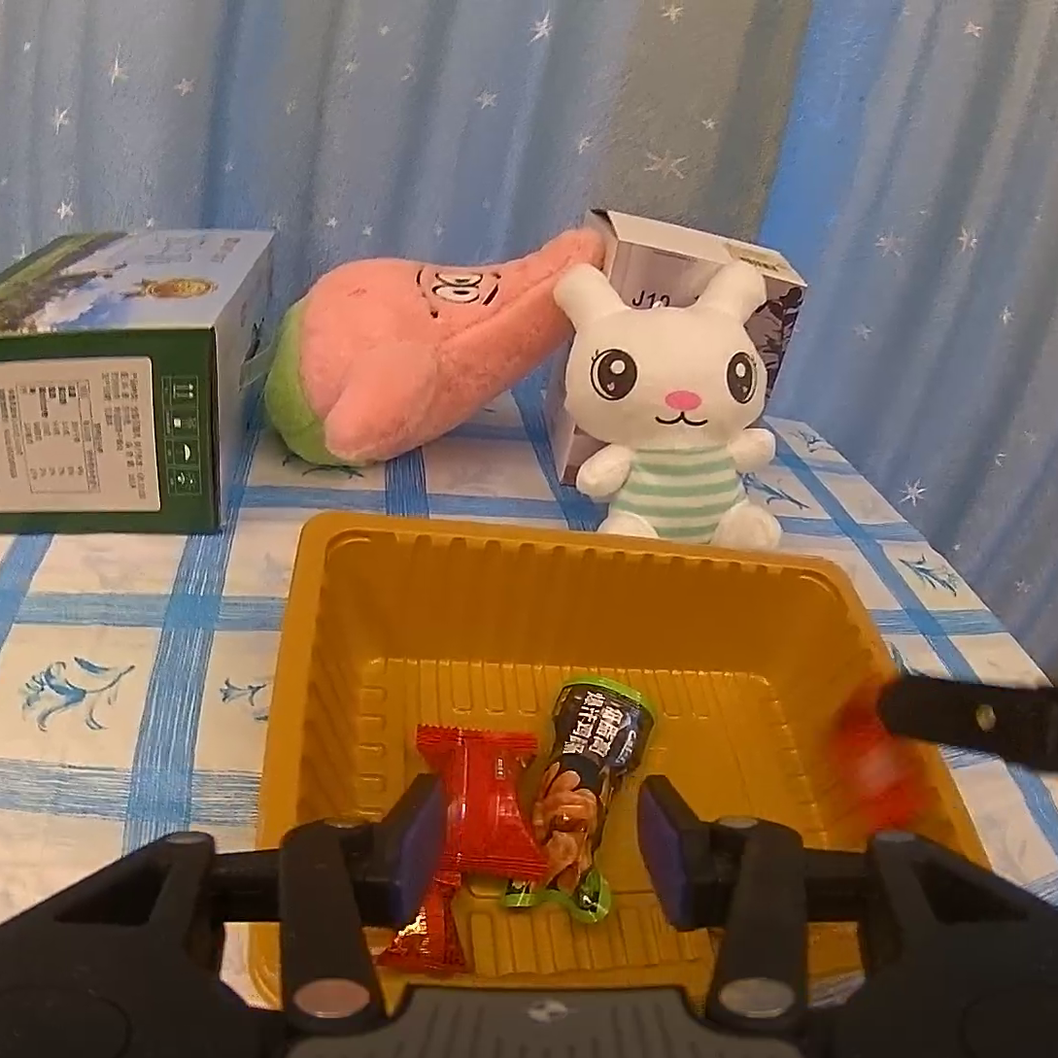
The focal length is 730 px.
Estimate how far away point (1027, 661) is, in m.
0.467
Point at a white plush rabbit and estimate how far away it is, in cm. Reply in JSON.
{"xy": [664, 383], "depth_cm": 38.7}
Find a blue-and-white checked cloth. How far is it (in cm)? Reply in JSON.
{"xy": [6, 712], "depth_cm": 26.7}
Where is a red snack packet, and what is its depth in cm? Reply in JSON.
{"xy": [480, 765], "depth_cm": 27.8}
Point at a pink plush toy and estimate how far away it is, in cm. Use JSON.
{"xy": [394, 353], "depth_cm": 41.0}
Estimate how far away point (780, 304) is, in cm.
43.4
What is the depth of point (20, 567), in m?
0.334
